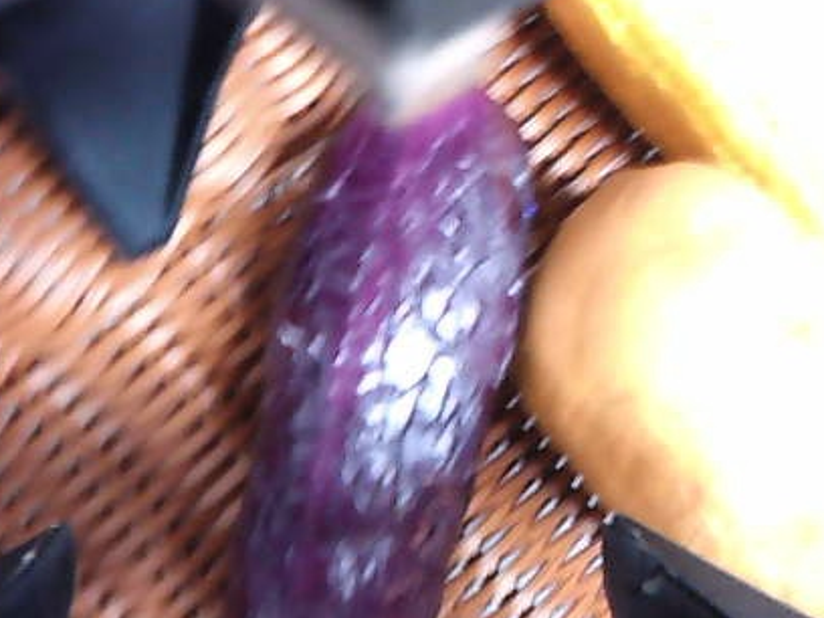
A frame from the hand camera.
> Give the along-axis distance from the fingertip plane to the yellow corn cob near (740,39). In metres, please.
0.043
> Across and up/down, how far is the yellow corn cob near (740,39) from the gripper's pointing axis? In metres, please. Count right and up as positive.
[0.065, 0.069]
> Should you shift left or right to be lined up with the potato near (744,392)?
right
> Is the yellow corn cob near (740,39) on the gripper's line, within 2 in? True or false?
False
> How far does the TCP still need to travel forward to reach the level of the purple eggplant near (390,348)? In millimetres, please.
7
